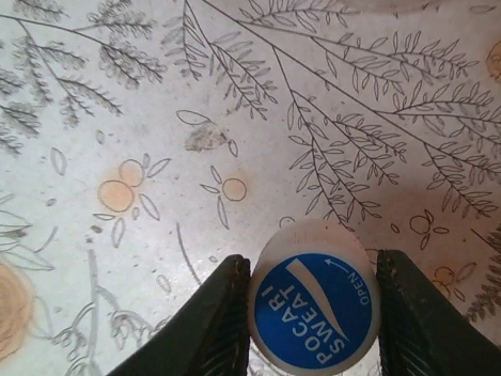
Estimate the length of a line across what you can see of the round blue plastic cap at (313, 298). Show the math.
Real size: about 2.7 cm
Edge pixels: (248, 298), (379, 298)
Apparent size = 379 - 248 = 131 px
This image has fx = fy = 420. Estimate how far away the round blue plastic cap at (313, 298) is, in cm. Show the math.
Distance = focal length * real size / apparent size = 420 * 2.7 / 131 = 8.7 cm
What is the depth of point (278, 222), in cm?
14.4
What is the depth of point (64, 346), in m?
0.146
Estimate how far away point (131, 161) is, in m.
0.146
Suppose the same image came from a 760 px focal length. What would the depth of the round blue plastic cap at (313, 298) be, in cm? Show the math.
Distance = focal length * real size / apparent size = 760 * 2.7 / 131 = 15.7 cm
